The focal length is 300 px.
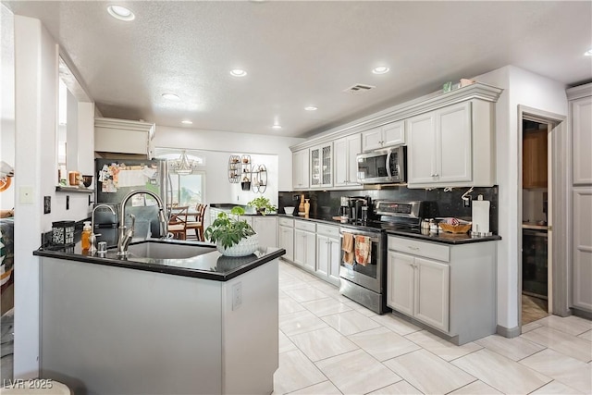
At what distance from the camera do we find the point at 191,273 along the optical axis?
150cm

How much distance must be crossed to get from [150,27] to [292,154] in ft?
13.4

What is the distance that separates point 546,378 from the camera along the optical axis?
2.13 meters

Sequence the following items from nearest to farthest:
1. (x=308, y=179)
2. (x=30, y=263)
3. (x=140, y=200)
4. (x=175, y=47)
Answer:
(x=30, y=263)
(x=175, y=47)
(x=140, y=200)
(x=308, y=179)

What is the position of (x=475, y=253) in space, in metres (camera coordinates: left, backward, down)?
(-1.60, -2.69, 0.50)

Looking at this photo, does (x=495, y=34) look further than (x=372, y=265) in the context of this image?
No

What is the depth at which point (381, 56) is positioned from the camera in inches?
101

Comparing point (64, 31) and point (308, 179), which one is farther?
point (308, 179)

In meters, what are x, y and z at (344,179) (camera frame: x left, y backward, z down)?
(-0.73, -4.55, -0.26)

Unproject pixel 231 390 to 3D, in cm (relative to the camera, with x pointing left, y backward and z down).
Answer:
(33, -155, 99)

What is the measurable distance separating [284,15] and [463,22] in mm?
1216

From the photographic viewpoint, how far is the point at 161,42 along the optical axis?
232 centimetres

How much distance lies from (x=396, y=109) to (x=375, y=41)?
1.37 meters

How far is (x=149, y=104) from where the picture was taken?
3.87m

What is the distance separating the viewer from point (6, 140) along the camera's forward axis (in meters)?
4.24

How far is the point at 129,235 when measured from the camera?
1.92m

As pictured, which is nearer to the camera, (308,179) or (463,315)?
(463,315)

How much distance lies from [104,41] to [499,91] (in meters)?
3.34

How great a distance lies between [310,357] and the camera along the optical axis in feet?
7.95

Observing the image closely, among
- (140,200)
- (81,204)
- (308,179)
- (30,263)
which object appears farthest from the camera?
(308,179)

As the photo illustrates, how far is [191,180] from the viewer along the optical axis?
29.6ft

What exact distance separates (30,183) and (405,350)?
120 inches

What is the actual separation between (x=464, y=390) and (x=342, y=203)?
114 inches
